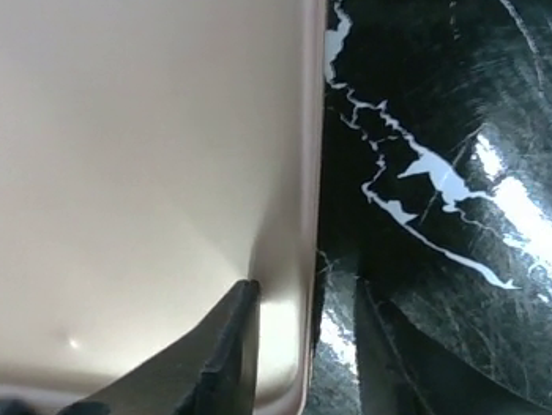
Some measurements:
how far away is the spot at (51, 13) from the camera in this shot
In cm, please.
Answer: Along the camera's viewing axis, the spot at (51, 13) is 13.8 cm out.
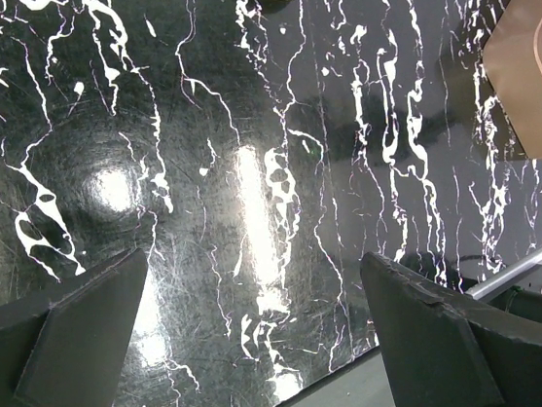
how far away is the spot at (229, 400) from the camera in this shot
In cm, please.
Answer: Along the camera's viewing axis, the spot at (229, 400) is 27.9 cm out.
